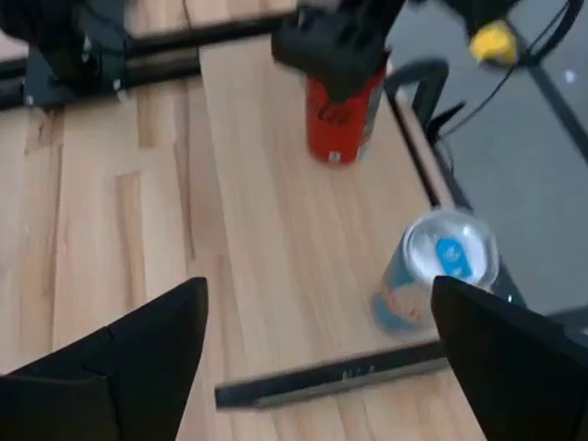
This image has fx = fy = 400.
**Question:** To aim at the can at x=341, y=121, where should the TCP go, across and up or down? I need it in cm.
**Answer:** Go 3.2cm to the right and 1.8cm up.

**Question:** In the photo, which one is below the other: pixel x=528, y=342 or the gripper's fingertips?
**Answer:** In the photo, pixel x=528, y=342 is below the gripper's fingertips.

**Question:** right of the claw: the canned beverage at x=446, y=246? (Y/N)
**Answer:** Y

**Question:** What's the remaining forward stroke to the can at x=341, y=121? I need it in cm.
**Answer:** Roughly 24.8cm ahead of the tips.

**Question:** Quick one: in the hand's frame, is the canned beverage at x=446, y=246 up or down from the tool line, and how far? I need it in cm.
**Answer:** Go 3.3cm down.

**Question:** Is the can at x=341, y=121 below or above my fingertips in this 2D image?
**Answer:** In the 2D image, the can at x=341, y=121 is above the fingertips.

